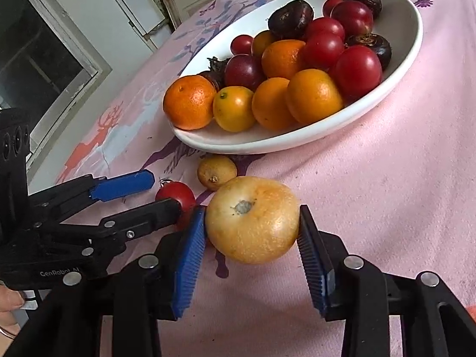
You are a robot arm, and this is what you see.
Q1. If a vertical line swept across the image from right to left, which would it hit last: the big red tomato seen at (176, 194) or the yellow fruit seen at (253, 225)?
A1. The big red tomato

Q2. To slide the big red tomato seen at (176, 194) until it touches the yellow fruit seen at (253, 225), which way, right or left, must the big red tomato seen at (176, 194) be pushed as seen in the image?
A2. Right

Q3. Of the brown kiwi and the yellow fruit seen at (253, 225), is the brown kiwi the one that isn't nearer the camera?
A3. Yes

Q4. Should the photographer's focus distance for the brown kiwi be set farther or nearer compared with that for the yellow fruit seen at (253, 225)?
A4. Farther

